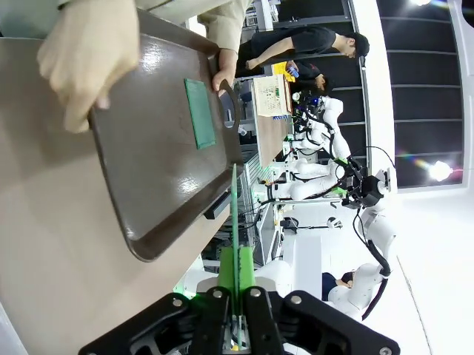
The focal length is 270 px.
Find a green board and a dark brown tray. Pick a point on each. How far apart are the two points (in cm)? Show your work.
Green board: pixel (196, 92), depth ~ 47.2 cm
Dark brown tray: pixel (164, 181), depth ~ 35.7 cm
Offset across the image ~ 16.7 cm
Depth offset = 47.2 - 35.7 = 11.5 cm
Distance = sqrt(offset across the image**2 + depth offset**2) = sqrt(16.7**2 + 11.5**2) = 20.3 cm
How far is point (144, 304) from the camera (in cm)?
53.0
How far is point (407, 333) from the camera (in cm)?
231.8
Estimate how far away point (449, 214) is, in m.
3.987
